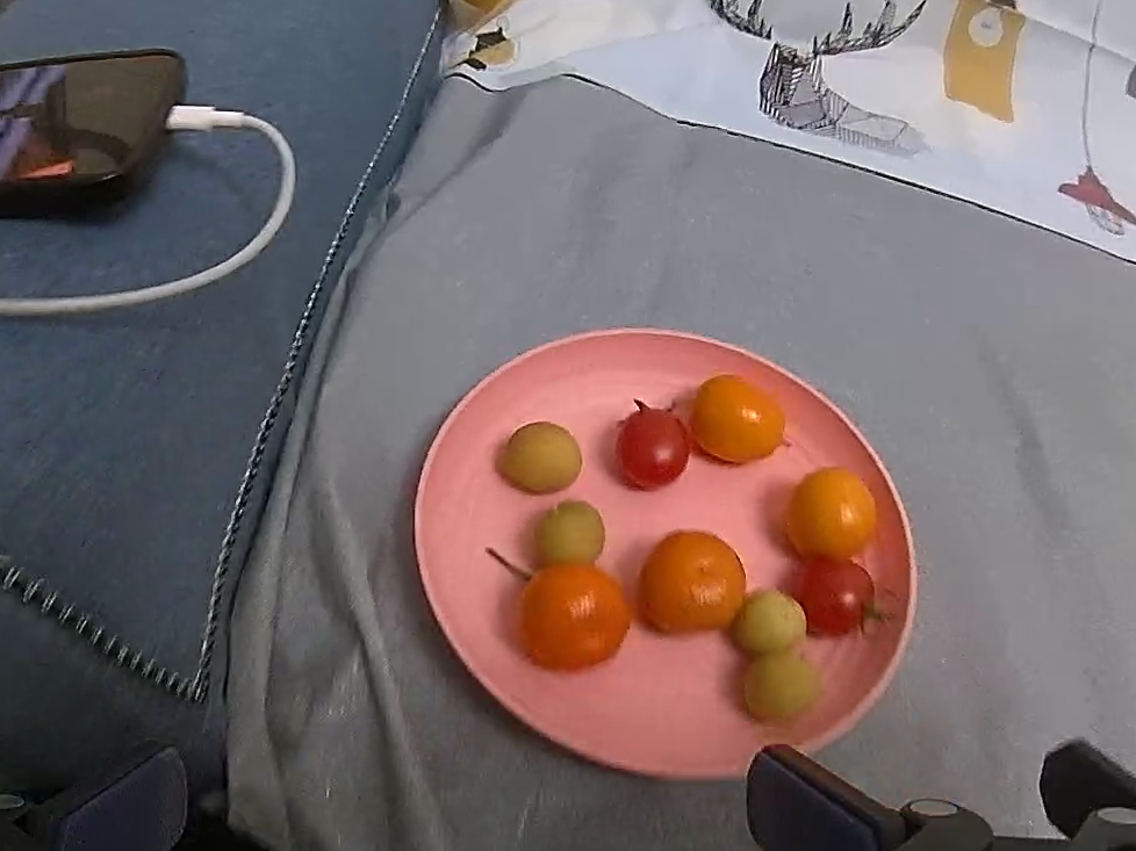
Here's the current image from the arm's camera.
Prompt: What is the larger object in real life, the tomato at (653,440) or the pink plate at (659,712)?
Response: pink plate

Prompt: The phone doesn't move, so does the tomato at (653,440) have to travel farther from the camera or closer to the camera to get to it?
Response: closer

Prompt: Relative position in the image: is the phone right or left of the tomato at (653,440)?
Response: left

Prompt: Someone wants to drag the pink plate at (659,712) to the phone. Do they drag it right or left in the picture?
Response: left

Prompt: The pink plate at (659,712) stays where it is. Does the tomato at (653,440) need to move up or down in the image to get there?
Response: down

Prompt: To get the tomato at (653,440) to the phone, which way does it have to go in the frame: down or up?
Response: up

